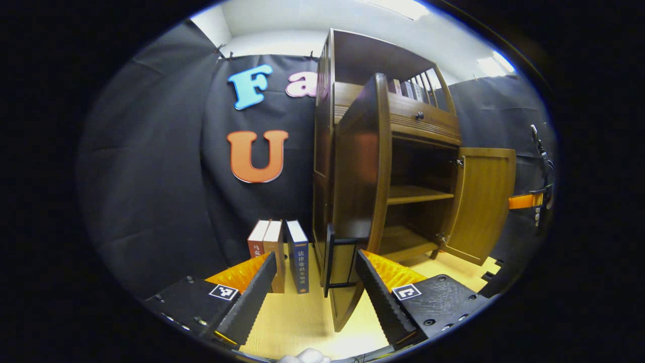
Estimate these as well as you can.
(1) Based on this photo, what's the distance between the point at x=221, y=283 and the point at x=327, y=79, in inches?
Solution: Roughly 21.2 inches.
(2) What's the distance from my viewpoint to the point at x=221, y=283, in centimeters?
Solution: It's 7.2 centimeters away.
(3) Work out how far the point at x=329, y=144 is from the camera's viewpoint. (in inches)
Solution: 15.0 inches from the camera.
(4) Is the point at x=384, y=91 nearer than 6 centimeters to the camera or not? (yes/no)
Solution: no
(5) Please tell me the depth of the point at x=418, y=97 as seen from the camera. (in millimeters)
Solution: About 593 millimeters.
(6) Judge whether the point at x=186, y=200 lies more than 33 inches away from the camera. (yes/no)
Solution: no
